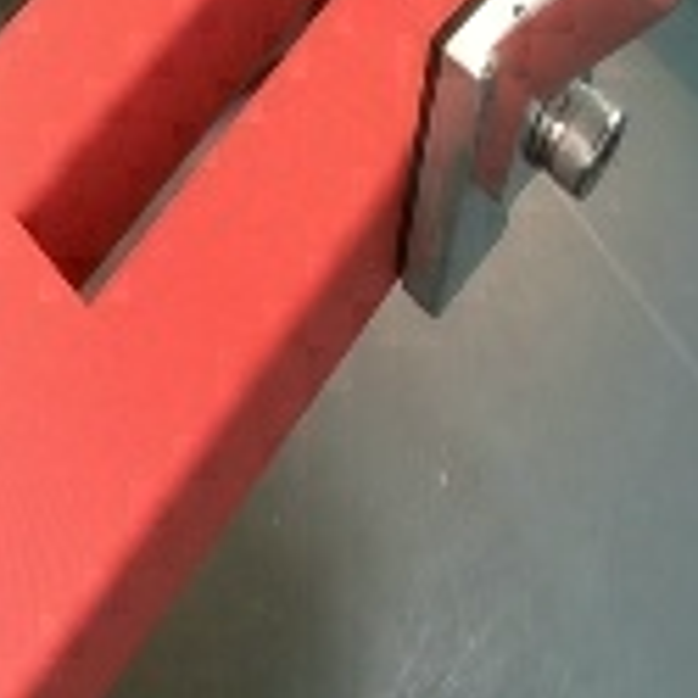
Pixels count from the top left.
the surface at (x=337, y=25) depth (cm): 13.4
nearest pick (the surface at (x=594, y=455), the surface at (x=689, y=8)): surface at (x=594, y=455)
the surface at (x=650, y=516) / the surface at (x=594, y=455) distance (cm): 1.7
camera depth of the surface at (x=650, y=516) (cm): 23.5
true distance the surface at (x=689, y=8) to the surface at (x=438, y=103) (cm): 23.9
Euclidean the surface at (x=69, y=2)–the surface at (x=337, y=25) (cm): 4.4
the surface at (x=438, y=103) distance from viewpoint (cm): 11.5
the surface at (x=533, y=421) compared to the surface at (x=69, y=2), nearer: surface at (x=69, y=2)
